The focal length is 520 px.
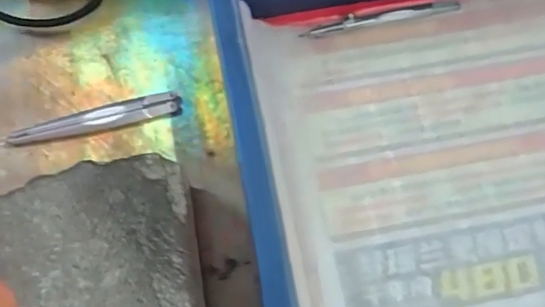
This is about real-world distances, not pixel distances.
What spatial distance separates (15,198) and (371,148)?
0.199m

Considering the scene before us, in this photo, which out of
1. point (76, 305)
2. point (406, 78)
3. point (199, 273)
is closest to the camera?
point (76, 305)

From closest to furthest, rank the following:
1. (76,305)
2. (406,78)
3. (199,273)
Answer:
(76,305), (199,273), (406,78)

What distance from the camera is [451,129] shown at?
0.321 m

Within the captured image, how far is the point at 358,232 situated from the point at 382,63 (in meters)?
0.111

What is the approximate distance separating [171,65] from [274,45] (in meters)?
0.070

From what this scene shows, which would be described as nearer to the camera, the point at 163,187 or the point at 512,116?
the point at 163,187

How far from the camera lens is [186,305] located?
0.776 feet

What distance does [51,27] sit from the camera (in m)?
0.340

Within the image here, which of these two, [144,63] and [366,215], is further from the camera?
[144,63]

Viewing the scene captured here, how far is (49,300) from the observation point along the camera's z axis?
0.772ft

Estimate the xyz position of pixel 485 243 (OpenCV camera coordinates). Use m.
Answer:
(0.122, 0.052, 0.298)

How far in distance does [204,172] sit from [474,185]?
0.531ft

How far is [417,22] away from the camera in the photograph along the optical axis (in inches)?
13.51

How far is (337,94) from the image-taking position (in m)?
0.326

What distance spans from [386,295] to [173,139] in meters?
0.156

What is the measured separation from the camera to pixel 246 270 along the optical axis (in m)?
0.297

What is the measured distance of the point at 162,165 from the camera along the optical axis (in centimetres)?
26.0

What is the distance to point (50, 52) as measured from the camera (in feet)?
1.110

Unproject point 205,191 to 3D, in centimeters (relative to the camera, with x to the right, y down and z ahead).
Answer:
(-4.1, 2.3, 31.3)

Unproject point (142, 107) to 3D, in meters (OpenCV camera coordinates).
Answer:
(-0.082, -0.029, 0.326)

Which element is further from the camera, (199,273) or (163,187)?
(199,273)

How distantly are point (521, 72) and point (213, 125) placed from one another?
0.200 meters
